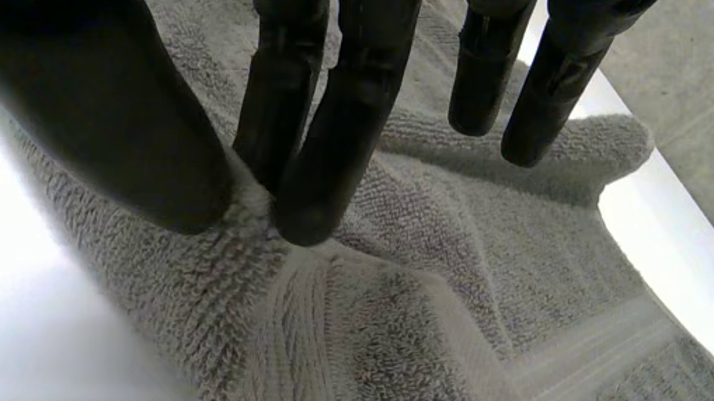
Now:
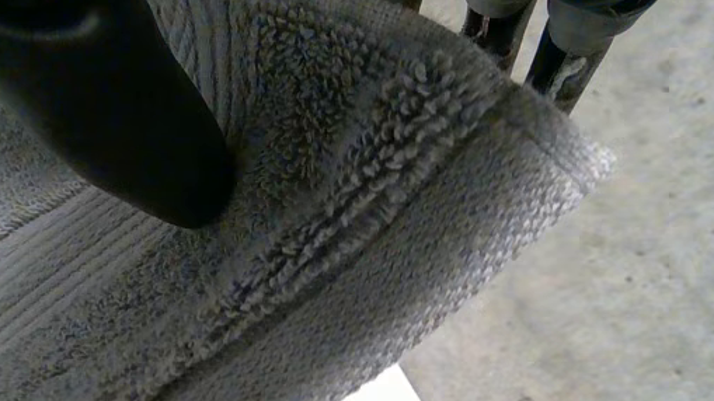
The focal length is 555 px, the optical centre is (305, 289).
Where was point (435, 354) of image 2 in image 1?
out of view
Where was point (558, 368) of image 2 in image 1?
out of view
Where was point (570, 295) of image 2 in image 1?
out of view
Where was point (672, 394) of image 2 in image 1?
out of view
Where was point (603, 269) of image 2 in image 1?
out of view
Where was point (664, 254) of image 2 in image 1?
out of view
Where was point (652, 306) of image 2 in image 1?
out of view
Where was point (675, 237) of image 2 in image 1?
out of view
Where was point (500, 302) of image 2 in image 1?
out of view
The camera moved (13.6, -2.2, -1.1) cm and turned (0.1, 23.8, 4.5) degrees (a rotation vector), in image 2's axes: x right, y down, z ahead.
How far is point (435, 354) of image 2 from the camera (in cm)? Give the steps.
In image 1: out of view, so can't triangulate
Estimated depth ~ 65.2 cm
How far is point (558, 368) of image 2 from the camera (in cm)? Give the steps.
In image 1: out of view, so can't triangulate
Estimated depth ~ 58.5 cm
